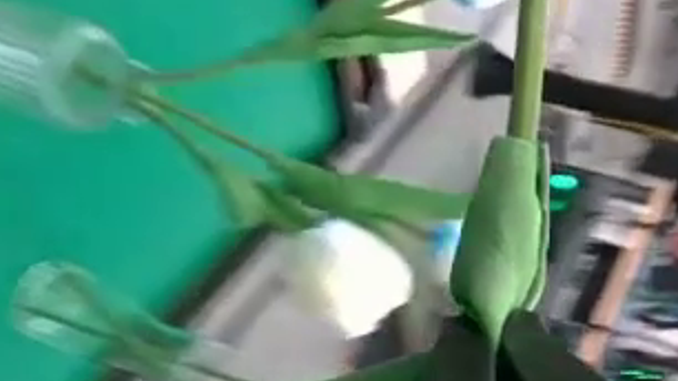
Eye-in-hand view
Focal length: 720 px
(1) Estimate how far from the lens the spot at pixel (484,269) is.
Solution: roughly 10.3 cm
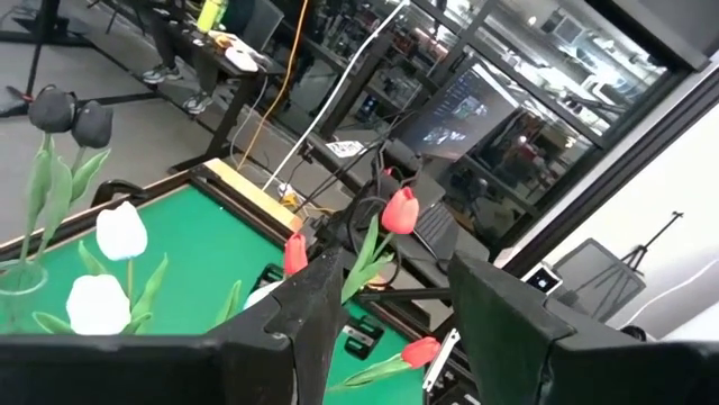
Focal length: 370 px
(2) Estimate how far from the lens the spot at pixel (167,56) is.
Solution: roughly 276.3 cm
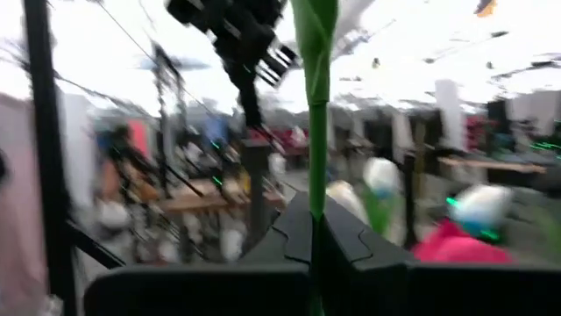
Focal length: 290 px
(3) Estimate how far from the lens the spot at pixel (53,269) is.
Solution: roughly 50.5 cm
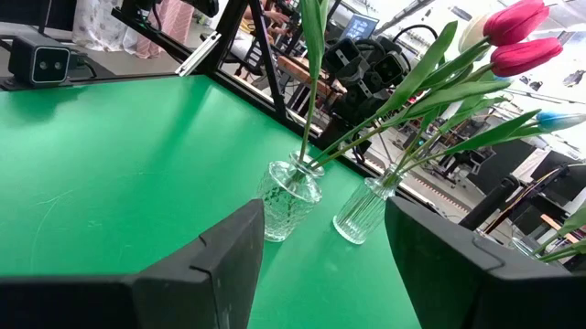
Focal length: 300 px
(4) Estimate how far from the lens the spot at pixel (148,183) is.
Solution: roughly 32.9 cm
